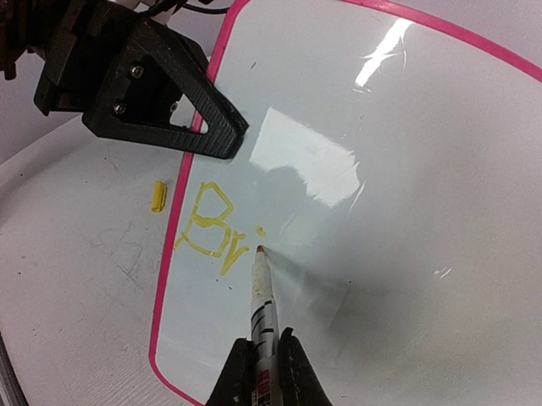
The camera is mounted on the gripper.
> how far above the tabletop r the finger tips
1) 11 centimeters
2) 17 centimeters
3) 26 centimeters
2) 17 centimeters
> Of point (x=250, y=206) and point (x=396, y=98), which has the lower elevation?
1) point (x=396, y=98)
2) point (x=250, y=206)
2) point (x=250, y=206)
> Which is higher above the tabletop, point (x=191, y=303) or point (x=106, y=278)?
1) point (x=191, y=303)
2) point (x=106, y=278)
1) point (x=191, y=303)
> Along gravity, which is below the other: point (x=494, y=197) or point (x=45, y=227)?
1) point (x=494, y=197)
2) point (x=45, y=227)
2) point (x=45, y=227)
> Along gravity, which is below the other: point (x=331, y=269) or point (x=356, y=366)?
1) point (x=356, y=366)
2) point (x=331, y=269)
1) point (x=356, y=366)
